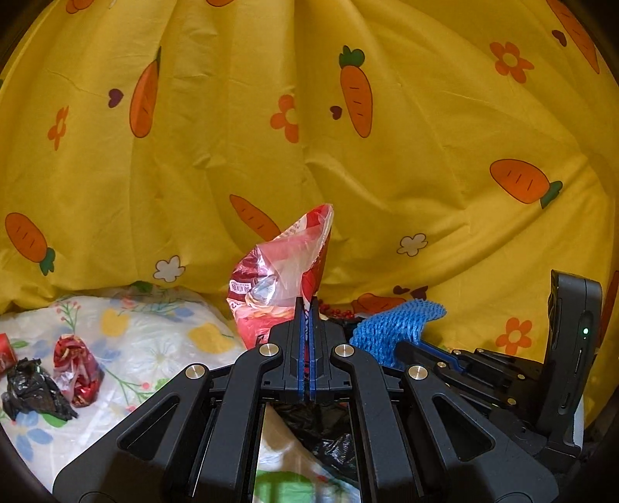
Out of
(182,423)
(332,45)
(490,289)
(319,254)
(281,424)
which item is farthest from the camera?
(490,289)

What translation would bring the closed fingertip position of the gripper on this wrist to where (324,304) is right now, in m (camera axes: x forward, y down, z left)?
(0.475, 0.117, -0.046)

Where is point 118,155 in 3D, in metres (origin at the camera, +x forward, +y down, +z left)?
(0.249, -0.136, 0.280)

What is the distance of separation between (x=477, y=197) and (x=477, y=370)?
1.162 ft

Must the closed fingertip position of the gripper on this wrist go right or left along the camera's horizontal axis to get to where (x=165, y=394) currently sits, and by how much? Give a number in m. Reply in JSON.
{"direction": "left", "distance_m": 0.044}

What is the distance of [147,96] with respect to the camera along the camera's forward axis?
0.249 metres

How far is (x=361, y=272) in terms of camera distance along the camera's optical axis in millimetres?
514

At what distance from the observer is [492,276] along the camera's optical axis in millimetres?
346

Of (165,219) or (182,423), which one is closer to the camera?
(182,423)

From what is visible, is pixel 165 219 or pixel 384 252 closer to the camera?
pixel 165 219

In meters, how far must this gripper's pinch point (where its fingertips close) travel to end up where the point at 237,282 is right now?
0.062

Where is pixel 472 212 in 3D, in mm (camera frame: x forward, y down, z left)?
(370, -66, -320)

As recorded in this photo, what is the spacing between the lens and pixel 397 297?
1.589ft

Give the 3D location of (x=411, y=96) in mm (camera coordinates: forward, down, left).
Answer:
(309, -252, -176)

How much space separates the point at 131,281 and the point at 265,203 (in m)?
0.311

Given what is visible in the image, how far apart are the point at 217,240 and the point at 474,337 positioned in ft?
1.928

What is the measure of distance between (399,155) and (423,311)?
0.278 m

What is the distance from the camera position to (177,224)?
386 millimetres

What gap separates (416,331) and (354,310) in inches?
15.34

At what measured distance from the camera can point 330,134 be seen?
1.402 feet

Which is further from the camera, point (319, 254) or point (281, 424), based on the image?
point (281, 424)

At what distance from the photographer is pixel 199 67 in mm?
341

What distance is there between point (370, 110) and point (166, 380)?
1.720ft

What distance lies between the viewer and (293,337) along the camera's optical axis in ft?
0.301

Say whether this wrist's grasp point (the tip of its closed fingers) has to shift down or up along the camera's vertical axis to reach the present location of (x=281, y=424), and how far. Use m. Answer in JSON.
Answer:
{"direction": "down", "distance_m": 0.178}

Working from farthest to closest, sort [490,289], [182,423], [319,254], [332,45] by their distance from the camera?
[490,289] > [332,45] > [319,254] > [182,423]

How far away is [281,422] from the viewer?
22.6cm
